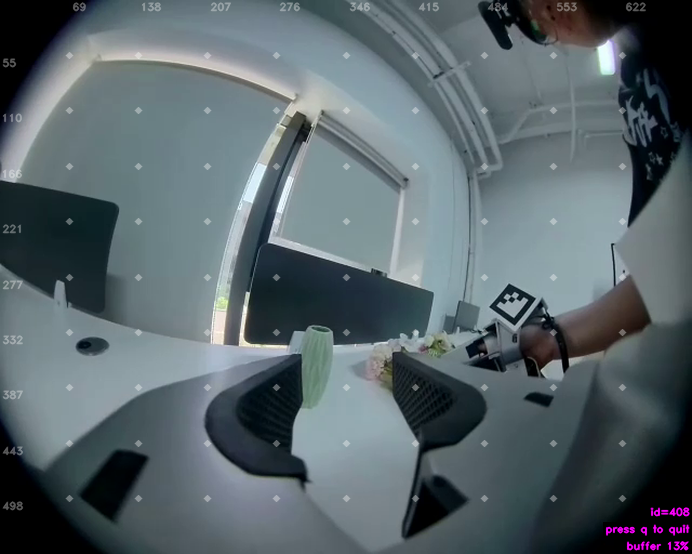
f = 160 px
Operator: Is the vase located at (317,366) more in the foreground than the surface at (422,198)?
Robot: Yes.
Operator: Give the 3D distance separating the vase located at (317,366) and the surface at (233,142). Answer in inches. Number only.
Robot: 28.1
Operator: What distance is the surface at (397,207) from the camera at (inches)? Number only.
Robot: 39.0
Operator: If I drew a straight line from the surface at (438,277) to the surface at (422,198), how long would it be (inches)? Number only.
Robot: 20.3
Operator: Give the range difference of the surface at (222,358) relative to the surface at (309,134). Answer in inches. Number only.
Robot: -14.2
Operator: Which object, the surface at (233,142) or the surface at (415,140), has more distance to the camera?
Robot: surface at (415,140)
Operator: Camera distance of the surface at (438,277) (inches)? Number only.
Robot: 39.0
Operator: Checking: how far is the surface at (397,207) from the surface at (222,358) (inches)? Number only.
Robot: 44.1
